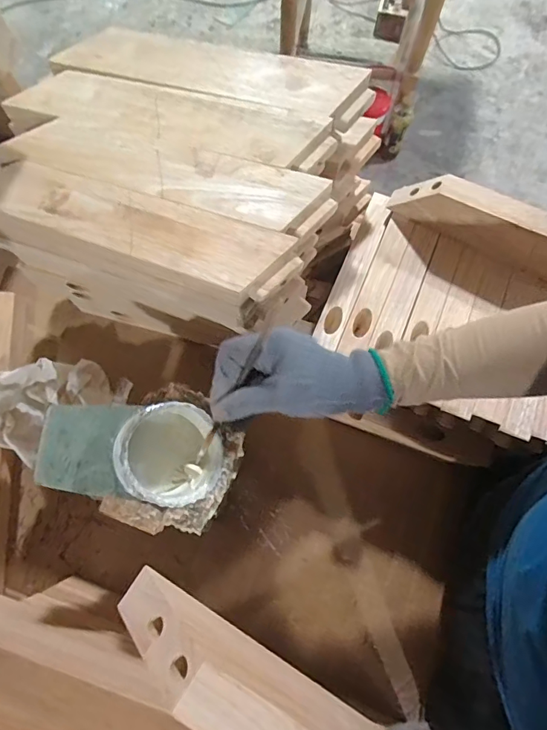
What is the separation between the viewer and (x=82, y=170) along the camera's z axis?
1.293 ft

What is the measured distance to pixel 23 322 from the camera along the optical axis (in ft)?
1.941

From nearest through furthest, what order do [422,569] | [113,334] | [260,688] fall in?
[260,688] → [422,569] → [113,334]

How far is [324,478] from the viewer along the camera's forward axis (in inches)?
21.30

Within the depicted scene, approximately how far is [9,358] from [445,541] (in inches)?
22.64

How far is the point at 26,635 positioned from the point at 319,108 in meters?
0.527

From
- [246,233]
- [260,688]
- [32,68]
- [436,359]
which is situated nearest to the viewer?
[260,688]

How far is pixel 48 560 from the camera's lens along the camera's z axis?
1.695 feet

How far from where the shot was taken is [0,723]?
325mm

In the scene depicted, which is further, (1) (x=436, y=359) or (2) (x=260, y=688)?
(1) (x=436, y=359)

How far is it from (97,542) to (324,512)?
27.1 centimetres

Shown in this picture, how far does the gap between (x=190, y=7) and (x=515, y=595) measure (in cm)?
231.8

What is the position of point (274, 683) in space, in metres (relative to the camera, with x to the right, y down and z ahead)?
(0.000, 0.170, 0.239)

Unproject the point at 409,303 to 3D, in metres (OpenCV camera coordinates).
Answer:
(0.146, -0.066, 0.478)

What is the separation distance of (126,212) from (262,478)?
0.327 metres

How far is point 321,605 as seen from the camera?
1.638ft

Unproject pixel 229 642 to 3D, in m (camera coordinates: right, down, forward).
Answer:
(-0.024, 0.153, 0.247)

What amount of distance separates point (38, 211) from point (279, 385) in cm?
26.1

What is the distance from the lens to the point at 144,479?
391mm

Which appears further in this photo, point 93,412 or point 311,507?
point 311,507

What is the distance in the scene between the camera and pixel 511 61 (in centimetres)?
170.1

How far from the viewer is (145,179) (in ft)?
1.280

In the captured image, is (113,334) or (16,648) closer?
(16,648)
